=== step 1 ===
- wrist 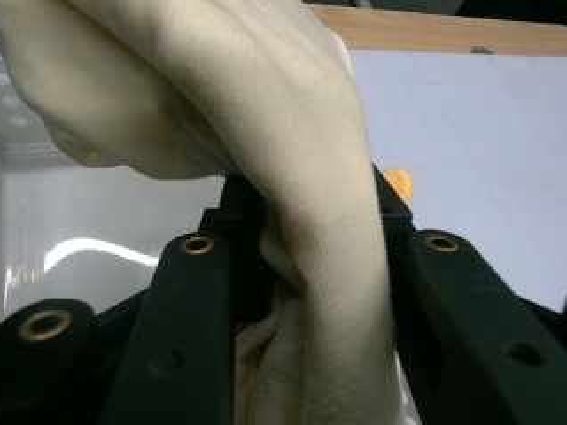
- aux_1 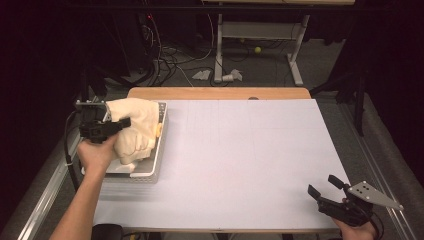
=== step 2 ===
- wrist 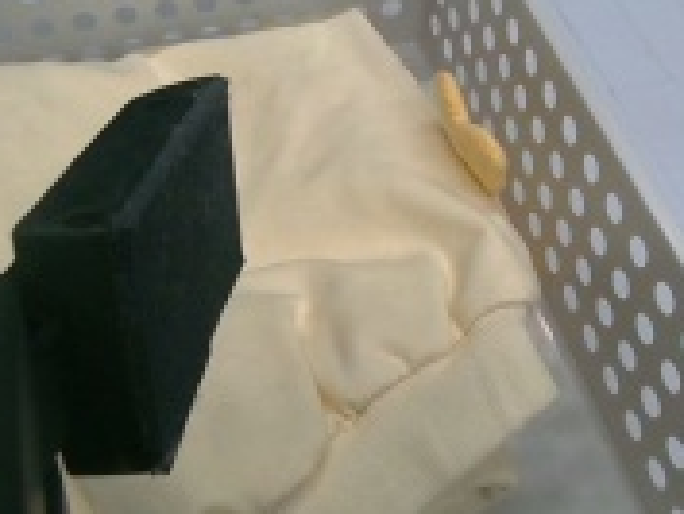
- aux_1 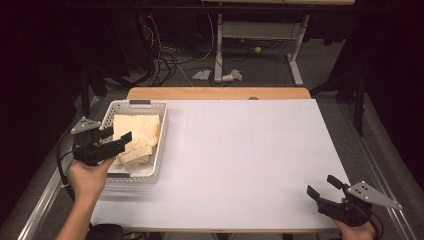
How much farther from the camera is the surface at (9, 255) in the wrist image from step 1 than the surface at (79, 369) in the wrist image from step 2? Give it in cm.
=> 13.2 cm
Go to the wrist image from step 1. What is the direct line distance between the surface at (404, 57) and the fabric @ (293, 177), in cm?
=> 40.1 cm
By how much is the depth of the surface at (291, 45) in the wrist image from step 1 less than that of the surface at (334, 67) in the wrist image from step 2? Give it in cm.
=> 20.6 cm
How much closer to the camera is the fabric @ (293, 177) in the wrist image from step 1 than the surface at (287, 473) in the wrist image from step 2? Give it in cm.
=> 12.0 cm
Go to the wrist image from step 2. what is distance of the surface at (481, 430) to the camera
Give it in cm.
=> 21.4 cm
